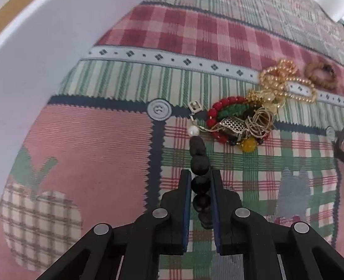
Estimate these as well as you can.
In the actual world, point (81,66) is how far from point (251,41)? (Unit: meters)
About 0.225 meters, straight-line.
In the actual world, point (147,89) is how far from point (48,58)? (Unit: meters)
About 0.106 meters, straight-line.
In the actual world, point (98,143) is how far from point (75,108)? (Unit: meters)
About 0.043 meters, straight-line.
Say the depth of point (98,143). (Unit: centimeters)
Its depth is about 16.9 centimeters.
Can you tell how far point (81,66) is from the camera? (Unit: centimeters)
18.4 centimeters, roughly.
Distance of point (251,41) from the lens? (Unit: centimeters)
Somewhere near 22.7 centimeters.
